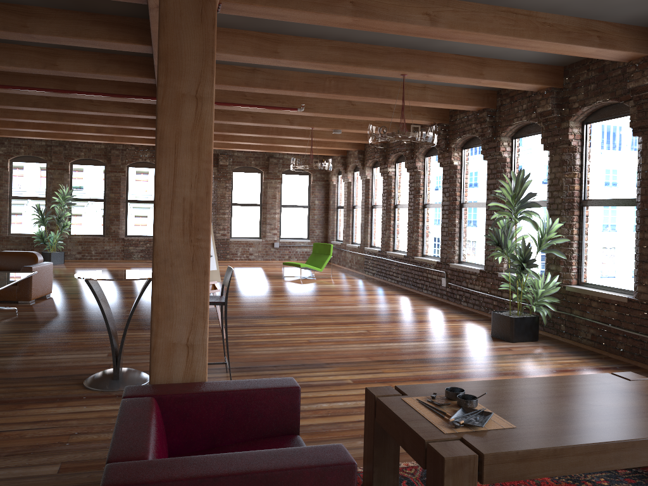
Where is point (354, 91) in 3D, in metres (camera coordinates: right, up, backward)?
(0.43, 1.74, -7.76)

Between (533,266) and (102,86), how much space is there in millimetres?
6475

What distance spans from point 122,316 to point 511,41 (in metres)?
5.95

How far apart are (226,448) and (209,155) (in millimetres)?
1456

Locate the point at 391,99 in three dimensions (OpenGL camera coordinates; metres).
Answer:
(0.95, 1.67, -7.91)

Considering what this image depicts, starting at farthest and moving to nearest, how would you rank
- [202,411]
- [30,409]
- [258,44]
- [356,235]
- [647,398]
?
[356,235]
[258,44]
[30,409]
[647,398]
[202,411]

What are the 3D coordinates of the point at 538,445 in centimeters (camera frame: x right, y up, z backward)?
(88, -94, -230)

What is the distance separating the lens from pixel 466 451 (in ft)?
7.28

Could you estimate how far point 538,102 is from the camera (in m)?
7.14

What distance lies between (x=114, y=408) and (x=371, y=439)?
2186 millimetres

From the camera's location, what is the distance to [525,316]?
6826mm

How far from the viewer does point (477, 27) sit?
498 cm

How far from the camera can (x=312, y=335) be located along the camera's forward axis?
684cm

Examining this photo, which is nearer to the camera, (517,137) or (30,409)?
(30,409)

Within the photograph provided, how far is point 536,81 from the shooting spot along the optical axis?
270 inches

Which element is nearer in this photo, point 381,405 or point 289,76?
point 381,405

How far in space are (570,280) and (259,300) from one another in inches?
191

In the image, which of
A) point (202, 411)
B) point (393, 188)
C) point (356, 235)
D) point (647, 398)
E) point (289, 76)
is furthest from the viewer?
point (356, 235)

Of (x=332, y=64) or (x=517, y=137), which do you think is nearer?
(x=332, y=64)

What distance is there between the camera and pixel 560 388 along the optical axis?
309cm

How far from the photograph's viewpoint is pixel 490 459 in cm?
220

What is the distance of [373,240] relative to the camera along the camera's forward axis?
13.9 m

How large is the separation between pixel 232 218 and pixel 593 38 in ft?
41.5
